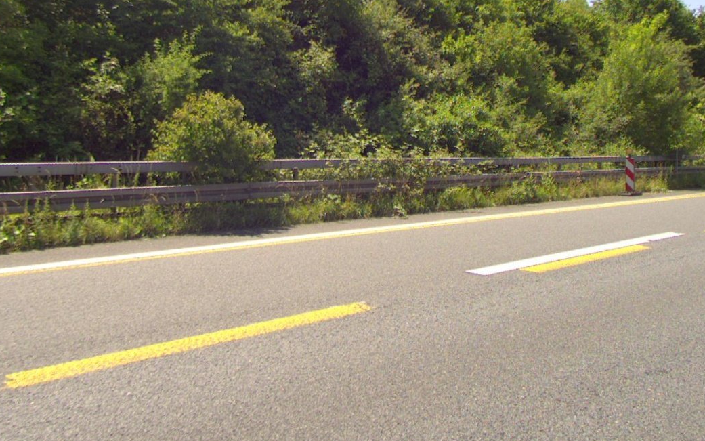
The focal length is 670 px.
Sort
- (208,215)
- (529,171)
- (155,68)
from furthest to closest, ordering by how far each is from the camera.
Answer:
(529,171)
(155,68)
(208,215)

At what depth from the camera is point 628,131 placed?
2775cm

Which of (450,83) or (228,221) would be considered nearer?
(228,221)

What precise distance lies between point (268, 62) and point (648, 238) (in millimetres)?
10222

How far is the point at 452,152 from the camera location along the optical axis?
1788 centimetres

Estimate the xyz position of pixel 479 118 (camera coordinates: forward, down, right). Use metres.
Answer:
(19.16, -2.80, 3.59)

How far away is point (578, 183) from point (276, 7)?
409 inches

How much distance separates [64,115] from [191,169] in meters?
3.71

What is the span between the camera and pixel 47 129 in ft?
43.2

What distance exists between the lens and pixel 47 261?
8446mm

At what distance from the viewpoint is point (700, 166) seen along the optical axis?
86.6 feet

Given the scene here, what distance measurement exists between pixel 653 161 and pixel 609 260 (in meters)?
21.3

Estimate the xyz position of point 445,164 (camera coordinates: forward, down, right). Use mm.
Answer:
(16817, -1334, 2292)

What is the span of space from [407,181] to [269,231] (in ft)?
16.4

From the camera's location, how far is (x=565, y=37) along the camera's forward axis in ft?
106

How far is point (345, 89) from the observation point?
19.2 meters

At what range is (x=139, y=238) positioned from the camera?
10575 millimetres

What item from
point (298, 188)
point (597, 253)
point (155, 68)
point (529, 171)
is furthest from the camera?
point (529, 171)

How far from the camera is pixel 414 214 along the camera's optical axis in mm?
14640

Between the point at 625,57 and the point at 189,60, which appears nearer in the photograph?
the point at 189,60

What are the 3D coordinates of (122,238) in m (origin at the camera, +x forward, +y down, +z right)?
(10.42, 0.28, -3.61)

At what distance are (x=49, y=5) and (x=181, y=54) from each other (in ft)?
12.0
